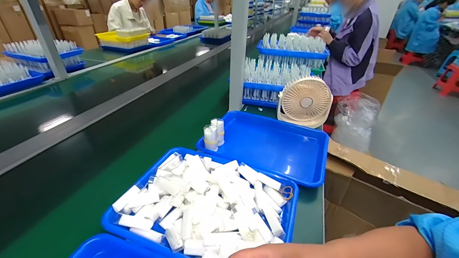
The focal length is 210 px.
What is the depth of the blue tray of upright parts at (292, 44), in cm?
98.9
